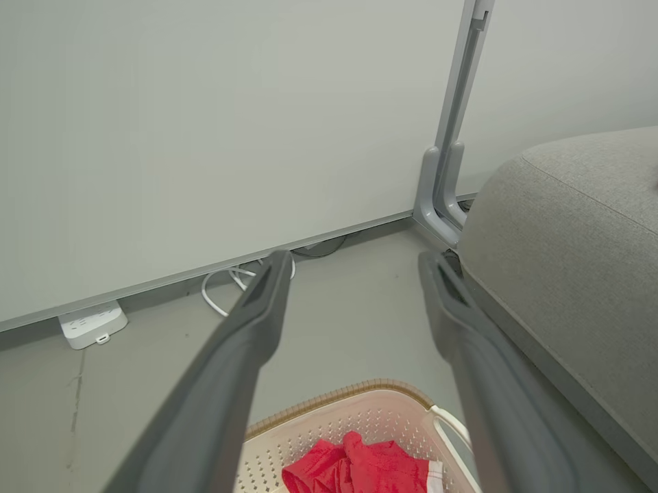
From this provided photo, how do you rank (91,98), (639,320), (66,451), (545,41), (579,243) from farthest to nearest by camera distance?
(545,41), (66,451), (91,98), (579,243), (639,320)

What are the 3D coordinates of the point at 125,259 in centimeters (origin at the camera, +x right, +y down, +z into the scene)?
(-33.7, 2.1, 59.2)

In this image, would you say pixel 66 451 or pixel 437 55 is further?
pixel 437 55

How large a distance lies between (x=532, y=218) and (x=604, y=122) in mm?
834

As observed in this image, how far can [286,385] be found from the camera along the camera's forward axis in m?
0.56

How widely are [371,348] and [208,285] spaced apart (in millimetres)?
366

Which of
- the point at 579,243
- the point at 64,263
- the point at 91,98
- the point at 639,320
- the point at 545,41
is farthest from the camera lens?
the point at 545,41

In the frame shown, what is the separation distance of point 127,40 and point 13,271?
0.38 meters

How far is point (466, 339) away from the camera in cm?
6.8

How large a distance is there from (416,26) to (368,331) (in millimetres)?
552

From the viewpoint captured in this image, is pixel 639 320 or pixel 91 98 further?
pixel 91 98

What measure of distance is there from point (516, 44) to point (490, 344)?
0.82 m

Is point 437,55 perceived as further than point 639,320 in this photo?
Yes

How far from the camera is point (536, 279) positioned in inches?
17.85

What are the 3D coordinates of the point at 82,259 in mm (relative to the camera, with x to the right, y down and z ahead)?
(-386, 20, 561)

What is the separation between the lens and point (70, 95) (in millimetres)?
431

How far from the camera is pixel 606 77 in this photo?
813mm

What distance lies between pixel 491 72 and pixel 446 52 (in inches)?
5.83

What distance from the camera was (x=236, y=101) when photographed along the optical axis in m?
0.51

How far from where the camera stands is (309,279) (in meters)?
0.75

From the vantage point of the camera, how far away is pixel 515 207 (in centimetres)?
47.2

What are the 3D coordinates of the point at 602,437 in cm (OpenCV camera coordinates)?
(38.1, 26.9, 42.5)

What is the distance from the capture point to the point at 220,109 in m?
0.51
